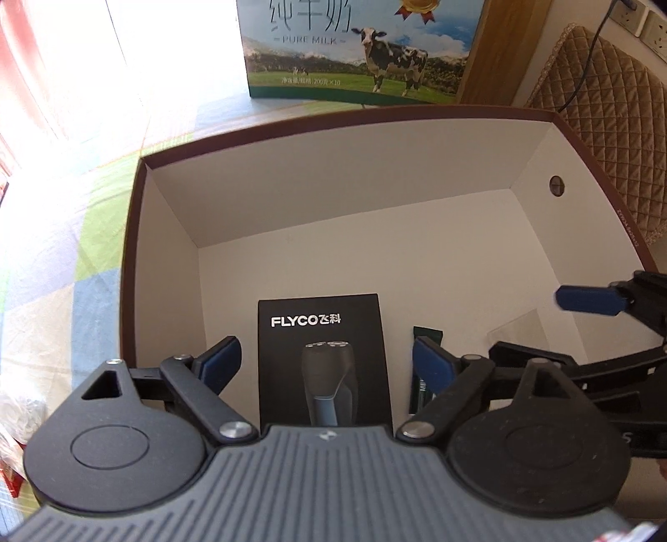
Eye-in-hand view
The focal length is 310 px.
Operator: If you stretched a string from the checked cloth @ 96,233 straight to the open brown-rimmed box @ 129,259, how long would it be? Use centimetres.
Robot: Looks like 21.4 centimeters.
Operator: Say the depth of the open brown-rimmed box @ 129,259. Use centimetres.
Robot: Roughly 13.7 centimeters from the viewpoint.
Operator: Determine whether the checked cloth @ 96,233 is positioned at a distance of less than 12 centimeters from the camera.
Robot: no
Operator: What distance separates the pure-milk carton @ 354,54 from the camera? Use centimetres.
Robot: 30.5 centimeters or so.
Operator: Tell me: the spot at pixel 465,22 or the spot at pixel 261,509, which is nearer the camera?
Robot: That would be the spot at pixel 261,509.
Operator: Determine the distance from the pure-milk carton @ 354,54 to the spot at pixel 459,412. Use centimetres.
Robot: About 37.2 centimeters, straight-line.
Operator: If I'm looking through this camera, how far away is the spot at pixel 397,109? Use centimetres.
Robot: Its depth is about 18.7 centimeters.
